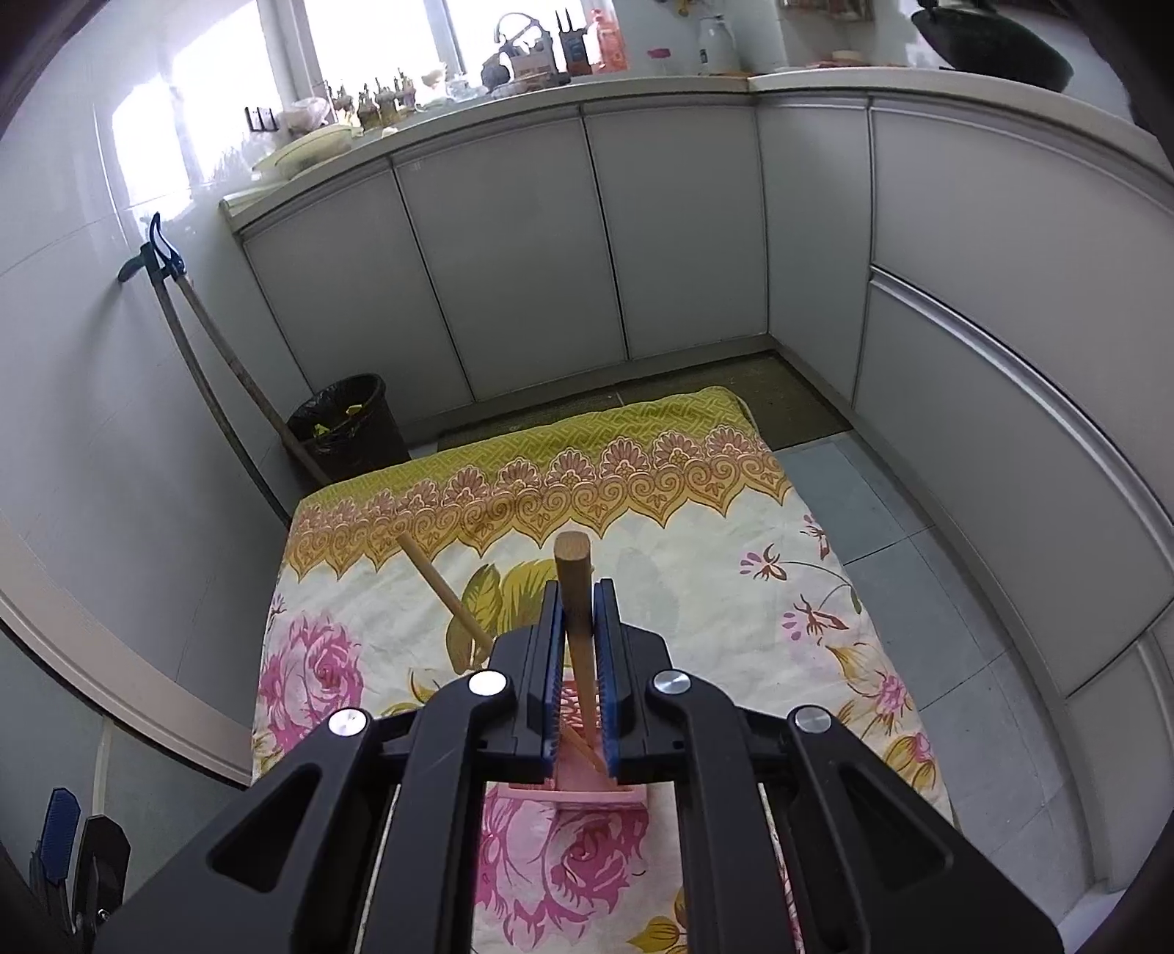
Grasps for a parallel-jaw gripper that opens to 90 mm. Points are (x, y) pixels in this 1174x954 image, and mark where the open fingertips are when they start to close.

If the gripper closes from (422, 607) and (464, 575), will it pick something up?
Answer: Yes

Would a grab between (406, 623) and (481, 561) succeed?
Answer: Yes

